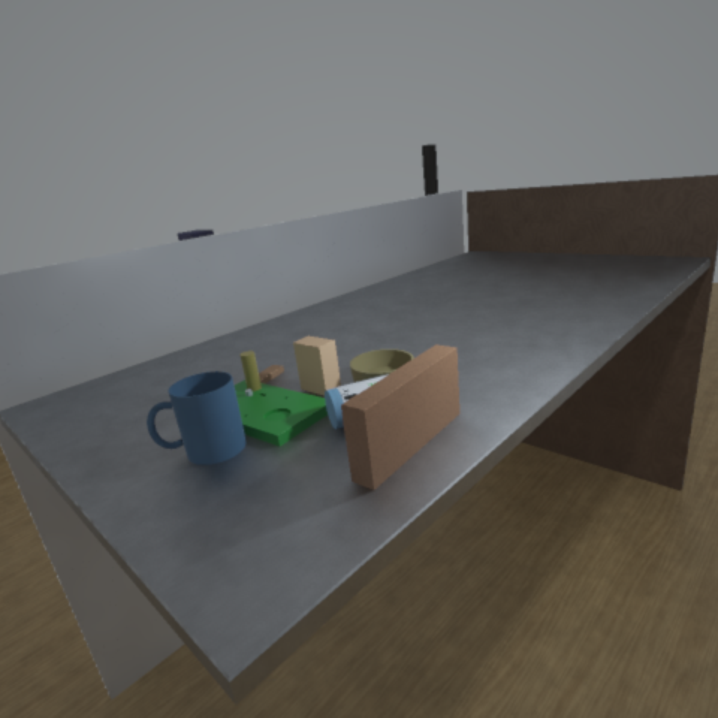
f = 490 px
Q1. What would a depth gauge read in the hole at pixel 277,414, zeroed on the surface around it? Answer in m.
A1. 0.006

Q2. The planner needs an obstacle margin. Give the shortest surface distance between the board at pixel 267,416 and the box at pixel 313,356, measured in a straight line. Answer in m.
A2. 0.033

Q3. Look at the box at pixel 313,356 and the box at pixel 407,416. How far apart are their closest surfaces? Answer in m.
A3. 0.192

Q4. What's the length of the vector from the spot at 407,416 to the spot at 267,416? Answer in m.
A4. 0.253

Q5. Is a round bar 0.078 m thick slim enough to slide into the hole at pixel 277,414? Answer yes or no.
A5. No

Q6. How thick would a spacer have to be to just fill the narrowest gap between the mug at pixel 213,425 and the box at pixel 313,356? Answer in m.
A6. 0.159

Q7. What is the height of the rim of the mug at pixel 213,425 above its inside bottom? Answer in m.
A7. 0.098

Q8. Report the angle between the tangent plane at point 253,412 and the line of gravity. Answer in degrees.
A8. 90

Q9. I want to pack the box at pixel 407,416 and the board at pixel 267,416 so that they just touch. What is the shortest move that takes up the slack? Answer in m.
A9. 0.144

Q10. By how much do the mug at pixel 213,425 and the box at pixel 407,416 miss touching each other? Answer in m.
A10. 0.184

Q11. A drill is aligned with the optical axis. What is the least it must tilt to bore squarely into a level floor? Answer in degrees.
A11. 69

